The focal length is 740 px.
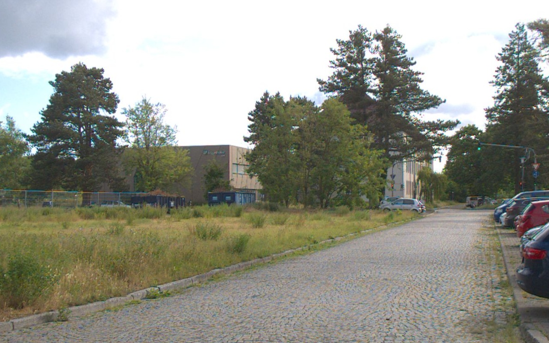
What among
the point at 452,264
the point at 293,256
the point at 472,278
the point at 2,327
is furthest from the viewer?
the point at 293,256

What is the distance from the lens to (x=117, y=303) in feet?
38.2

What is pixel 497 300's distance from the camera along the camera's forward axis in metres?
12.0

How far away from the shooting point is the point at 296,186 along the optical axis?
65.8 metres

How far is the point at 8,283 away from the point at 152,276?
12.5 ft

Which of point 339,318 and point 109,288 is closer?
point 339,318

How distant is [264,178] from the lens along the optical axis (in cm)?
6743

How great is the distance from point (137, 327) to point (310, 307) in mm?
2627

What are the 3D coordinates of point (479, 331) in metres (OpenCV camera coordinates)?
(2.51, 1.87, 9.07)

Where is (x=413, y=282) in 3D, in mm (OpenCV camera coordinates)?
(2614, 1974, 13900)

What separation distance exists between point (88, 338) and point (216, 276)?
24.3 ft

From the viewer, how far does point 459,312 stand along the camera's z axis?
34.5 ft

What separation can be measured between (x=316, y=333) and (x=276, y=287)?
4.87 meters

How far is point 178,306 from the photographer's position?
36.6 ft

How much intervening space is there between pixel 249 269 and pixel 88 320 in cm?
786

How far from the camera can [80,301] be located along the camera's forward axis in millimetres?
10924

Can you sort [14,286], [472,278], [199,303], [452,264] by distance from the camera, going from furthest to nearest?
[452,264] → [472,278] → [199,303] → [14,286]

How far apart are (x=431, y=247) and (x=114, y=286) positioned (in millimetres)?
12881

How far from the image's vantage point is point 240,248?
19.3 metres

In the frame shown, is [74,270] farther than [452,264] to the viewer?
No

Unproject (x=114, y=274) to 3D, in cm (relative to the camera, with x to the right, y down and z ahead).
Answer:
(-294, 181, 1355)

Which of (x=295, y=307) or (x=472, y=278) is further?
(x=472, y=278)

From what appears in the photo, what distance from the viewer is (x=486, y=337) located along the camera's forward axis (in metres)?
8.63
